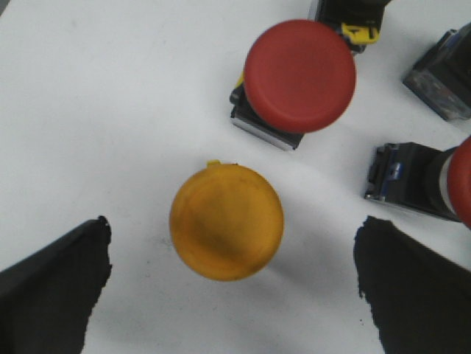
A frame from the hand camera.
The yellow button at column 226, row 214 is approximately 3.7 cm in width.
